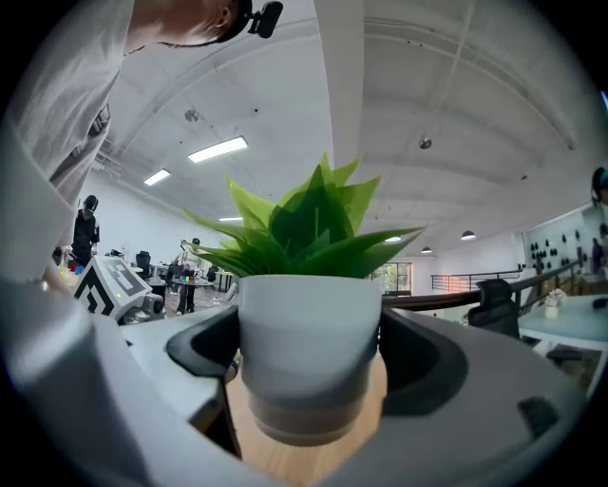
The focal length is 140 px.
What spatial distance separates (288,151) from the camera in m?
2.896

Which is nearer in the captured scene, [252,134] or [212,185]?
[252,134]

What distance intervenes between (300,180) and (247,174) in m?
1.544

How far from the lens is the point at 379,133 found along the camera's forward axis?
2158 mm

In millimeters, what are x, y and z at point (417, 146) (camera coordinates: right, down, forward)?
(2241, -1942, 2239)

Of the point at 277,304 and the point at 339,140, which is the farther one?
the point at 339,140

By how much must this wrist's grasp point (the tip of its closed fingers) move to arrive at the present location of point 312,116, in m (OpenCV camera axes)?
(0.044, -2.204, 1.924)

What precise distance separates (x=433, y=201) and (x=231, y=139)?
18.792 feet

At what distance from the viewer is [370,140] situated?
234.3 cm

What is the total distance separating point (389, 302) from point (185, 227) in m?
6.696

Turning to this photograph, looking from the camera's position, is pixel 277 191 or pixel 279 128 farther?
pixel 277 191

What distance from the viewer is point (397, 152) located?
2518 mm

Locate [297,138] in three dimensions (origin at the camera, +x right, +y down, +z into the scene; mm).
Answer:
(-245, -2057, 2529)

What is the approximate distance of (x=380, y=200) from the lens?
4365 mm

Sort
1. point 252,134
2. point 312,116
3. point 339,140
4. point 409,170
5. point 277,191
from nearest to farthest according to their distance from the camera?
1. point 339,140
2. point 312,116
3. point 252,134
4. point 409,170
5. point 277,191

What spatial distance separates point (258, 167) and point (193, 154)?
1820 millimetres

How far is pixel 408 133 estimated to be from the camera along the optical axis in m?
2.001

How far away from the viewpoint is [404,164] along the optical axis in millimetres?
2794

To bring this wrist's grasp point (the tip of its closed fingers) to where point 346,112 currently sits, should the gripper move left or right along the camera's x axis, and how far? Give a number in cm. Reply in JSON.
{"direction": "right", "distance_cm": 24.5}

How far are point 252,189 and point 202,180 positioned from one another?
166.0 cm

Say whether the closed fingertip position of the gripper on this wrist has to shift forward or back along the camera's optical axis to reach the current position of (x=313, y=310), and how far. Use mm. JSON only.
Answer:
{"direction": "back", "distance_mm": 34}

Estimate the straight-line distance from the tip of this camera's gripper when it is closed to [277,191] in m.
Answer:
4.903

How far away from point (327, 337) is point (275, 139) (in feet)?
10.984

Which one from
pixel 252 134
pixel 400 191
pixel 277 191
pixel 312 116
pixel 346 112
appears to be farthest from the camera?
pixel 277 191

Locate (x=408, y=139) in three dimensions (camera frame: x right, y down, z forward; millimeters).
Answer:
(1946, -1982, 2123)

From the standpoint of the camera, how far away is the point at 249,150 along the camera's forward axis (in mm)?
2815

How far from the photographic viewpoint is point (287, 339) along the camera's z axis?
0.234 ft
